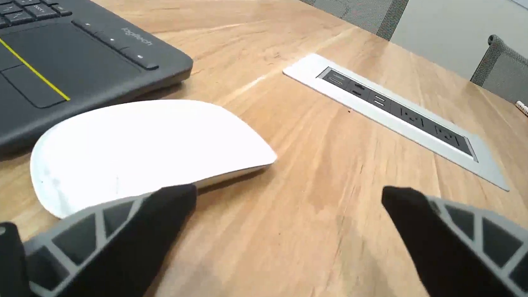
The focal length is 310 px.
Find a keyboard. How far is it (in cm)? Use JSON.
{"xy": [14, 54], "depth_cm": 14.2}
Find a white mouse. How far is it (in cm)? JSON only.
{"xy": [129, 149], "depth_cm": 11.7}
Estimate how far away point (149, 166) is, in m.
0.114
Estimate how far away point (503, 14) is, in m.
2.125
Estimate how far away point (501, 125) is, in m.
0.487
